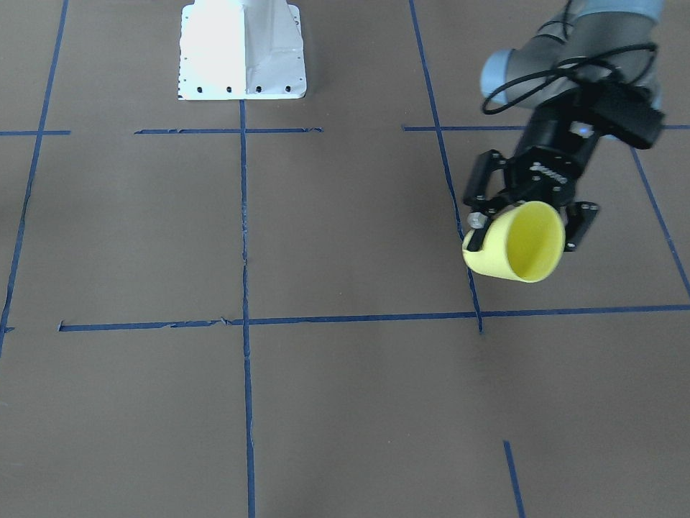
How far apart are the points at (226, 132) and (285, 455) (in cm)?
61.1
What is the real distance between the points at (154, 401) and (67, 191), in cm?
42.5
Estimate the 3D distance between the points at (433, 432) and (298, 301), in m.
0.297
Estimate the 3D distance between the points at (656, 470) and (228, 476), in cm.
65.9
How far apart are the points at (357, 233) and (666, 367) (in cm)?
56.2
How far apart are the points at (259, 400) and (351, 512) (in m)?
0.209
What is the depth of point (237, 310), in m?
0.843
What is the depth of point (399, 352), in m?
0.823
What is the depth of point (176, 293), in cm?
84.8
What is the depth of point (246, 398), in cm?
78.2
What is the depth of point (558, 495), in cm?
74.6
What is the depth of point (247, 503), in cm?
72.1
